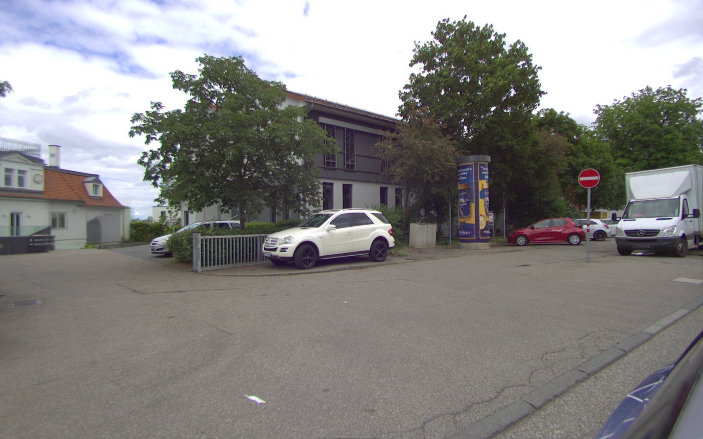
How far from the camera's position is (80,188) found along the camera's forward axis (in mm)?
37598

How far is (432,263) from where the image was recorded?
1178 cm

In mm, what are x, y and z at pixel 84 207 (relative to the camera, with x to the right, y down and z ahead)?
(-26990, -780, 37384)

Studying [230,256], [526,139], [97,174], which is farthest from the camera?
[97,174]

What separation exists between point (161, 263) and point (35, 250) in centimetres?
1209

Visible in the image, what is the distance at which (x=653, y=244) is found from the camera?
522 inches

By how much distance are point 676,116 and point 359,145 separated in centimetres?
4624

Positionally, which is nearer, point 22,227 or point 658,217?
point 658,217

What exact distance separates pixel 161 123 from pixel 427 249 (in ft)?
36.0

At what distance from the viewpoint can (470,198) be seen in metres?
16.6

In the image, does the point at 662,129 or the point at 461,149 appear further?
the point at 662,129

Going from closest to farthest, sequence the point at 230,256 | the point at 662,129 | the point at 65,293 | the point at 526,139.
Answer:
the point at 65,293 → the point at 230,256 → the point at 526,139 → the point at 662,129

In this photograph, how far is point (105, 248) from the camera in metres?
21.2

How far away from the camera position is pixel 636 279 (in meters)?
8.39

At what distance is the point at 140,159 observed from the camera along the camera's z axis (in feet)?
37.7

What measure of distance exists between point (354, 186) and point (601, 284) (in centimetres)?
1576

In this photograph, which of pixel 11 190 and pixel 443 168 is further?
pixel 11 190

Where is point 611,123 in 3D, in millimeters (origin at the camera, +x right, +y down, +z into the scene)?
(34524, -11505, 47399)

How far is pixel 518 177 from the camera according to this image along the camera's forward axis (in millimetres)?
25023

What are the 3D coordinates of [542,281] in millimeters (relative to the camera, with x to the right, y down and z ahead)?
(4417, 1431, 8215)

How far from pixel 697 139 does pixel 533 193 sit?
109 ft

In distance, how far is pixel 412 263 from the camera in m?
12.0

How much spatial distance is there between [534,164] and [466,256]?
1225 cm
